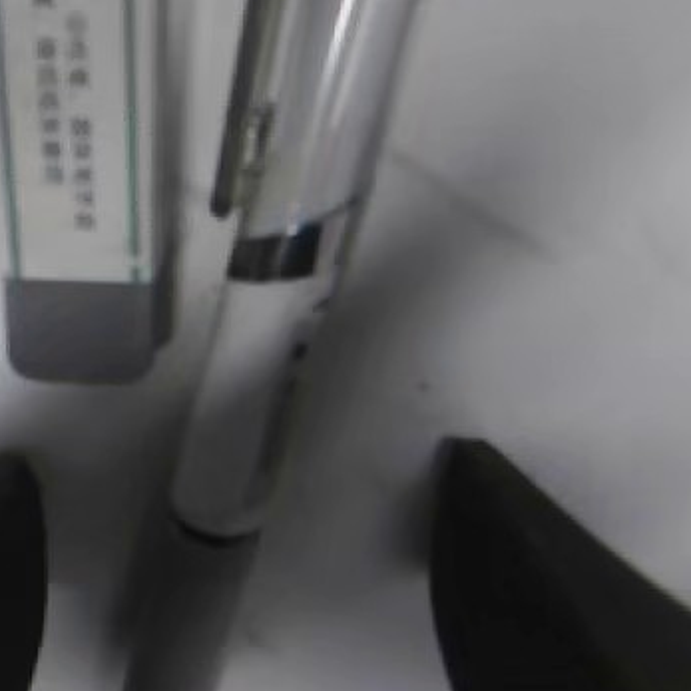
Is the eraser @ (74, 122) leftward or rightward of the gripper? left
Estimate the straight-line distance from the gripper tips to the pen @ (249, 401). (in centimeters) around 2 cm
